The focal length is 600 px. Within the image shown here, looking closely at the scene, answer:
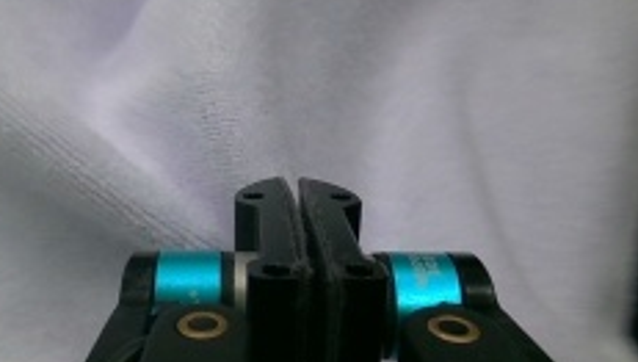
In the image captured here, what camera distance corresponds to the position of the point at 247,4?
15.9cm

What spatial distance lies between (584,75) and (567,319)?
0.08 m

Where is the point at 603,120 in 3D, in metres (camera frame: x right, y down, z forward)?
(0.081, -0.017, 0.186)

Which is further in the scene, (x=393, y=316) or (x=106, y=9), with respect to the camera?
(x=106, y=9)

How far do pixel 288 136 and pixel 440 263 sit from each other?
73 millimetres

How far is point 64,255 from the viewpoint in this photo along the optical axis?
0.400ft

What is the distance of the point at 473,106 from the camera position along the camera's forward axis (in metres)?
0.18

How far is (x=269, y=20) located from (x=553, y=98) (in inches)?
3.46

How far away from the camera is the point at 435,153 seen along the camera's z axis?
17.0 centimetres

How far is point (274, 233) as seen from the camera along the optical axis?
91 millimetres

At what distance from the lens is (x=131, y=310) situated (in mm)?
78

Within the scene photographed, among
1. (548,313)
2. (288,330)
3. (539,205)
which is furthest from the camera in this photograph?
(539,205)

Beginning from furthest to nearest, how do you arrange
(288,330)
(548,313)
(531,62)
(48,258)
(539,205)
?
1. (531,62)
2. (539,205)
3. (548,313)
4. (48,258)
5. (288,330)

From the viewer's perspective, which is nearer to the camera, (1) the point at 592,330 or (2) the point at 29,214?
(2) the point at 29,214

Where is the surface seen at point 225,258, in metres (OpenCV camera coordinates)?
(-0.014, 0.011, 0.086)

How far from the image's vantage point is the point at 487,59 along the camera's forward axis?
0.19 meters

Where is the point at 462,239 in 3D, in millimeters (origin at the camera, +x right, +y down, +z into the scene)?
(35, 15, 156)

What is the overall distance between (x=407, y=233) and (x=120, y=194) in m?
0.07

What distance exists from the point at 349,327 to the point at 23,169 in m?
0.07

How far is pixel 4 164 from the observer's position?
0.12 m

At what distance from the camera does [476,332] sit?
74 millimetres

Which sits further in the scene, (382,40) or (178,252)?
(382,40)
